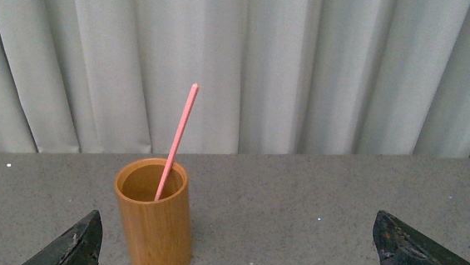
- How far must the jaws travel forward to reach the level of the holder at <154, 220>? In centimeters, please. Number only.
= 18.5
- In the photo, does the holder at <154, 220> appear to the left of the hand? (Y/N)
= Y
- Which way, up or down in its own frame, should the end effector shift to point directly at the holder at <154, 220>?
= down
